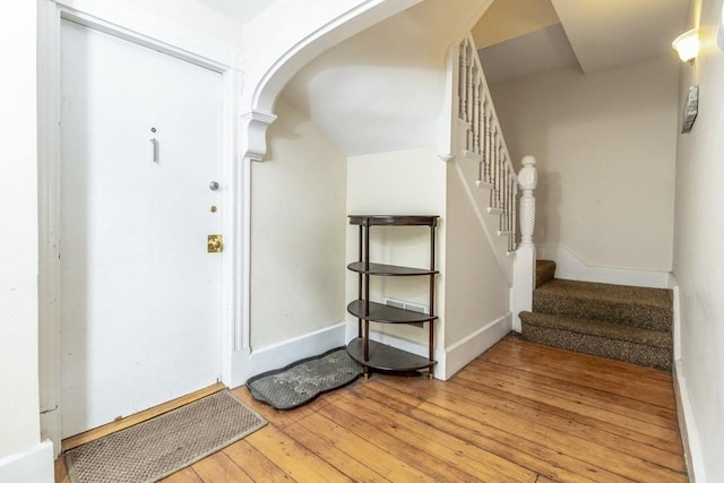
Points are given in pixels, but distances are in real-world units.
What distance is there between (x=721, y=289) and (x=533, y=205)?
2.27 meters

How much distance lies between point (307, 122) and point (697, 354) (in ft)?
7.53

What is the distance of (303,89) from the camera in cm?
204

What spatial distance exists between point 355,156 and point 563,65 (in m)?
2.70

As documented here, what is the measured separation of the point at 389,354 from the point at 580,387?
116 centimetres

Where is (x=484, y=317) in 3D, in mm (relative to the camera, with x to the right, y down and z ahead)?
(941, 581, 2660)

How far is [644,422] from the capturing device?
1.71 m

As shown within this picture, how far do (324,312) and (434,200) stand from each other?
111cm

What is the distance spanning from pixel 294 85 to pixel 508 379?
7.25ft

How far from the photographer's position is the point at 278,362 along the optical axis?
7.22 feet

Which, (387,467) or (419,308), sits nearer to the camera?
(387,467)

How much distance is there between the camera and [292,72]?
1.78 meters

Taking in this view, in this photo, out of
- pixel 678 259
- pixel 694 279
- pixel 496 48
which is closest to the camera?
pixel 694 279

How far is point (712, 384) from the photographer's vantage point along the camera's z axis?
1.07m

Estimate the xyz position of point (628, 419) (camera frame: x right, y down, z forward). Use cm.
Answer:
(134, 89, 174)

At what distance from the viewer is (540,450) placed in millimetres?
1508

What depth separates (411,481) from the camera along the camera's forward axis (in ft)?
4.37

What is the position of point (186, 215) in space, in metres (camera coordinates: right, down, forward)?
(-0.93, -0.14, 1.84)

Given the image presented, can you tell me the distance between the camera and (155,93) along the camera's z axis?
1709 millimetres

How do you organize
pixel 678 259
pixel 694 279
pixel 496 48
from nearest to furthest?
1. pixel 694 279
2. pixel 678 259
3. pixel 496 48

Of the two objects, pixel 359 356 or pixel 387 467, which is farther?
pixel 359 356

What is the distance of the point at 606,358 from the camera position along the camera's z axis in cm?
253

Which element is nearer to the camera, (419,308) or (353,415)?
(353,415)
